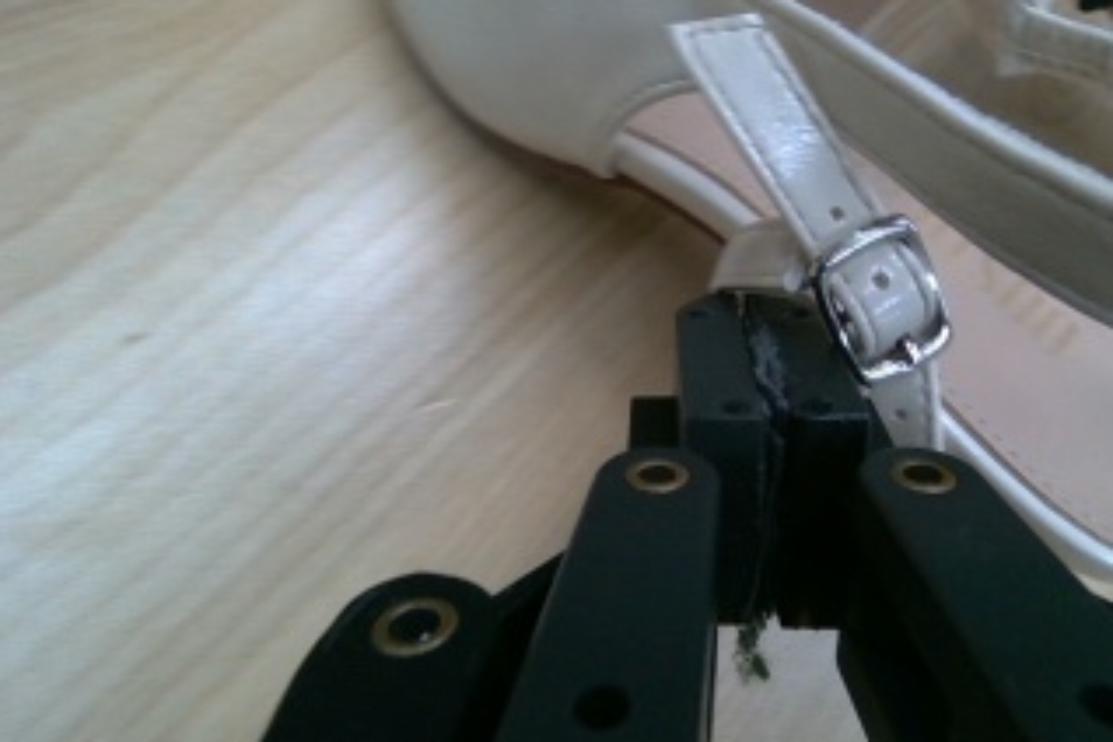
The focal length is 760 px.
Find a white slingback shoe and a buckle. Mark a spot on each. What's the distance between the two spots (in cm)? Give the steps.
White slingback shoe: at (558, 19), depth ≈ 12.5 cm
Buckle: at (894, 229), depth ≈ 9.4 cm
Offset across the image ≈ 6.1 cm
Depth offset = 12.5 − 9.4 = 3.1 cm
Distance = √(offset across the image² + depth offset²) = √(6.1² + 3.1²) = 6.8 cm
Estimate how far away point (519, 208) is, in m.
0.148
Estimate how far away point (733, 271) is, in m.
0.103
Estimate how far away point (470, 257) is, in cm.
14.0
